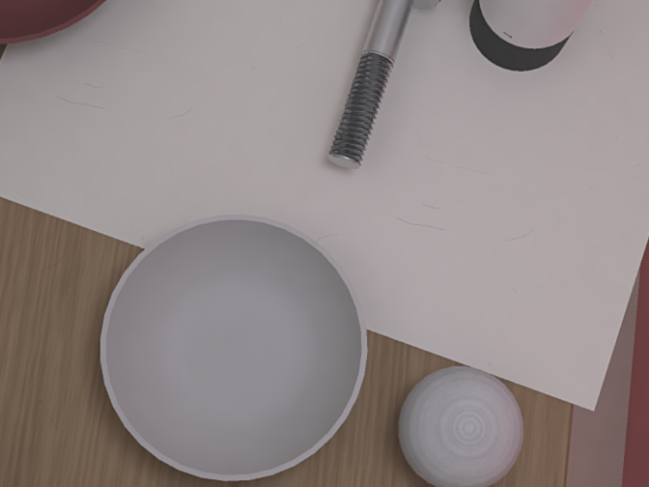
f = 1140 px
Prompt: From the viewpoint of this shot, is the ball near [461, 428] under 100 cm away?
Response: yes

Prompt: From the viewpoint of this shot, is the bowl near [234, 347] under 100 cm away?
Response: yes

Prompt: From the viewpoint of this shot, is the bolt near [372, 79] under 30 cm away?
Response: no

Prompt: From the viewpoint of this shot, is the spot at [547, 49] under 40 cm away?
Response: no

Prompt: From the viewpoint of this shot, is the spot at [78, 245] under 30 cm away?
Response: no

Prompt: From the viewpoint of this shot, is the spot at [242, 315] under 200 cm away?
Response: yes

